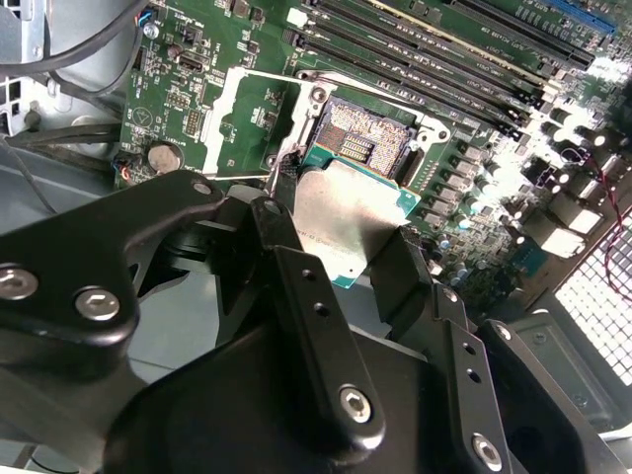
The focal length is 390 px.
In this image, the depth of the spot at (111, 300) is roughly 2.5 in.
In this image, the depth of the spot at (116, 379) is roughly 2.5 in.
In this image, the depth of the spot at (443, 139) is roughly 9.8 in.
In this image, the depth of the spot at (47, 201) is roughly 9.4 in.
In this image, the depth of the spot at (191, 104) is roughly 9.3 in.
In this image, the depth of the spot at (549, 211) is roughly 10.6 in.
